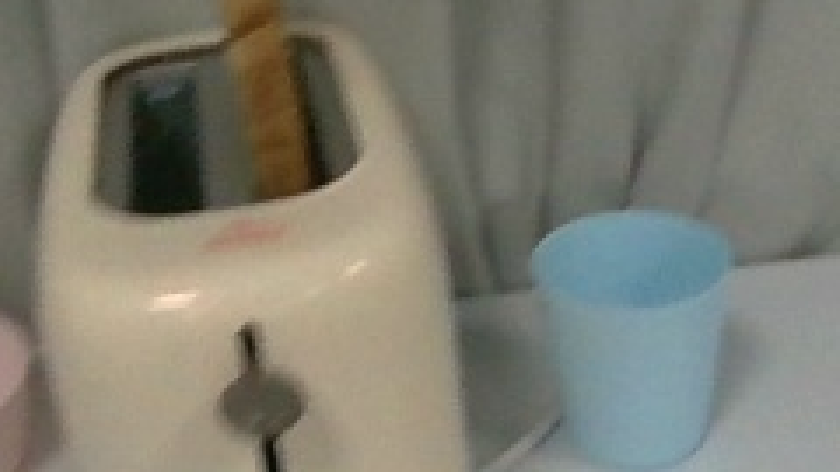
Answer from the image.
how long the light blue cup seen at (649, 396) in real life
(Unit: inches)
4.0
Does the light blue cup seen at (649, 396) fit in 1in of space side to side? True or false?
false
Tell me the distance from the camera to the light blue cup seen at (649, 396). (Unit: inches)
20.9
